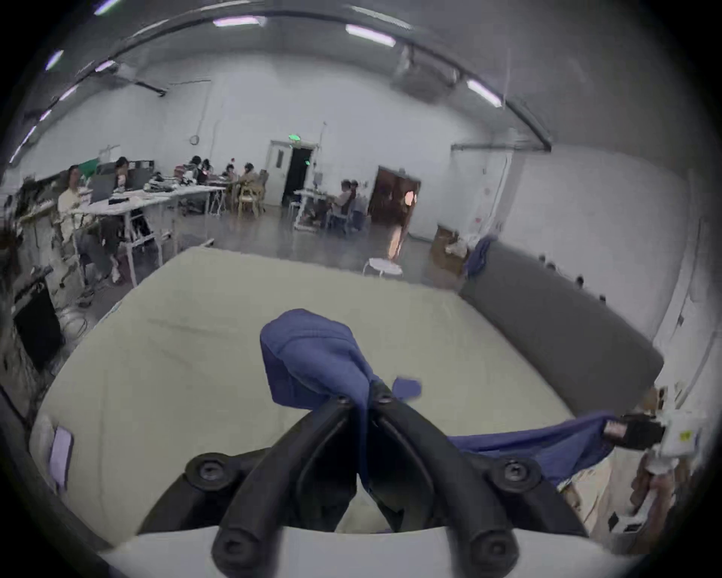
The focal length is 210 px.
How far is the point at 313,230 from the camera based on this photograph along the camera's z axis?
4325 millimetres

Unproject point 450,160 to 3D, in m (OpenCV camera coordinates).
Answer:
(3.188, -4.651, 6.375)

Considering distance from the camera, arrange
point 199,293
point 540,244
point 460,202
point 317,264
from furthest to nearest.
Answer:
1. point 460,202
2. point 540,244
3. point 317,264
4. point 199,293

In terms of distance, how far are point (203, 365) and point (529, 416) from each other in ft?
3.728

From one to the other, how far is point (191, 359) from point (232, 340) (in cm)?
15.2

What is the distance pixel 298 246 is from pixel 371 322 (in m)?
2.674

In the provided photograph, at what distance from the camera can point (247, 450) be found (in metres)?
0.325

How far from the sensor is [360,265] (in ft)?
10.620

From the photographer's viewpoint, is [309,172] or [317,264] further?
[309,172]

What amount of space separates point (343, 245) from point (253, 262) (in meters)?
2.907

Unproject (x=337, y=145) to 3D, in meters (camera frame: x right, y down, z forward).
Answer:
(-0.736, -4.445, 5.610)

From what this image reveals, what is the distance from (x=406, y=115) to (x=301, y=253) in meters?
6.221

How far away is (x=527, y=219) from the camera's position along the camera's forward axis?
5.628m

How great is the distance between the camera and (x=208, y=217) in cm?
349.3

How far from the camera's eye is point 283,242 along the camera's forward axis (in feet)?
10.624

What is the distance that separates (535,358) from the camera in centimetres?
88.4

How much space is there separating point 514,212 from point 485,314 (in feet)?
23.853

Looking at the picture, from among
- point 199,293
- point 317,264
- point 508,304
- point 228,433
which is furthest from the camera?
point 317,264

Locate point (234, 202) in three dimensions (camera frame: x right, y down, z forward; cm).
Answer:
(-298.8, -205.5, 423.1)

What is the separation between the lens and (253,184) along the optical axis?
4.067 metres

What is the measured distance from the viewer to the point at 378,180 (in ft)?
21.595

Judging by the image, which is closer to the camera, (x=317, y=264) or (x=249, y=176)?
(x=317, y=264)

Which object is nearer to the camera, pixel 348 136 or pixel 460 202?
pixel 348 136
